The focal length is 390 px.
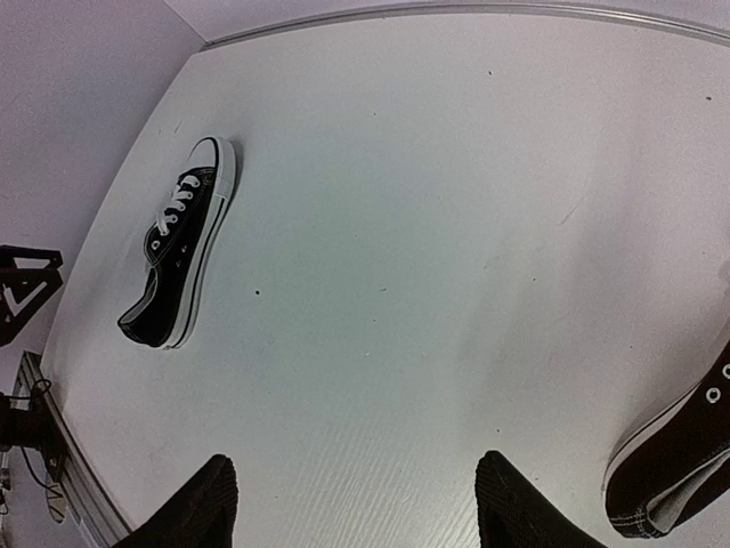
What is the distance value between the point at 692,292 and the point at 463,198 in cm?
18.5

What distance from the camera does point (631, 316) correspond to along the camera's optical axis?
0.690 feet

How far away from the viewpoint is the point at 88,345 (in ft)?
1.63

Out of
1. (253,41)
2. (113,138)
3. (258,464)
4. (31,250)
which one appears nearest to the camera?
(258,464)

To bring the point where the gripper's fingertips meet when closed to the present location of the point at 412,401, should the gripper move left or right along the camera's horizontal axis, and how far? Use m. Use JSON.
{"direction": "right", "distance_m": 0.036}

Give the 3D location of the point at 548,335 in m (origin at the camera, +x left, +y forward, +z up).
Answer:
(-0.125, 0.234, -0.039)

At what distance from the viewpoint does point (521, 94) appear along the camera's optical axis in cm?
29.9

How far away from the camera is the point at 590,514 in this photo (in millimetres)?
182

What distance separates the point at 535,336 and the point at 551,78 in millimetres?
228

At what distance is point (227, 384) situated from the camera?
34.3 cm

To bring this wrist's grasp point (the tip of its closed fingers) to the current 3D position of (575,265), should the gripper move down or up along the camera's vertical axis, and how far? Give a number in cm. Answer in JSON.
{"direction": "up", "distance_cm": 5.7}

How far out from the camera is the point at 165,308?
0.38m

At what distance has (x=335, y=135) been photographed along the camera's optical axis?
38.2 cm

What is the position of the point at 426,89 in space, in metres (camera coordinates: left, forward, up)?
(-0.067, 0.349, 0.179)

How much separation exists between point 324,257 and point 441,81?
8.04 inches

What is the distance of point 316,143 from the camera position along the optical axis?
39.1cm

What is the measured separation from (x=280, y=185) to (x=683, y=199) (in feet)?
1.20

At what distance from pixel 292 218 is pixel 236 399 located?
17.6cm

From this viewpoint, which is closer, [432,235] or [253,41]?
[432,235]

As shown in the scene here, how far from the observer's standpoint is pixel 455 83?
0.34 m

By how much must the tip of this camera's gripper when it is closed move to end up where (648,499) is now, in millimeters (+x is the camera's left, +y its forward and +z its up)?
(-136, 36, -56)

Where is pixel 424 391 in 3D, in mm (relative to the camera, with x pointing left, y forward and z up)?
(-47, 260, -80)

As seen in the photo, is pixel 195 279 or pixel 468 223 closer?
pixel 468 223

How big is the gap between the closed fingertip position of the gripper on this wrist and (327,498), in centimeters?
20.8

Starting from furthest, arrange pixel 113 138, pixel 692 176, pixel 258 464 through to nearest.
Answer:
1. pixel 113 138
2. pixel 258 464
3. pixel 692 176

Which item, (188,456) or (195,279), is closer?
(188,456)

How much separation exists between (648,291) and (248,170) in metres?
0.41
